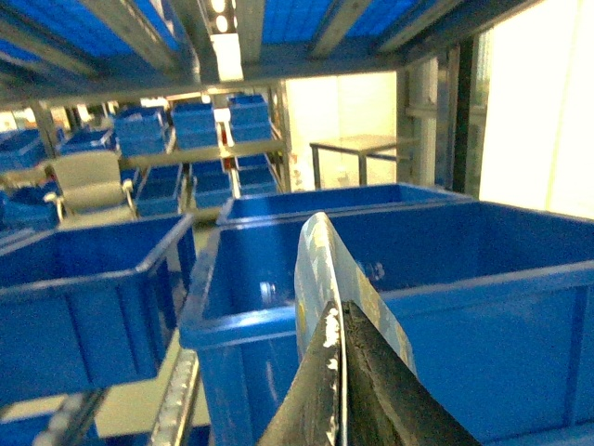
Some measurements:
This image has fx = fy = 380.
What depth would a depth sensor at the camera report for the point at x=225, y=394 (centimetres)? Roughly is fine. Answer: 28 cm
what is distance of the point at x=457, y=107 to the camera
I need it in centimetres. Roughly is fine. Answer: 77 cm
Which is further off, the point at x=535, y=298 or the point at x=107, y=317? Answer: The point at x=107, y=317
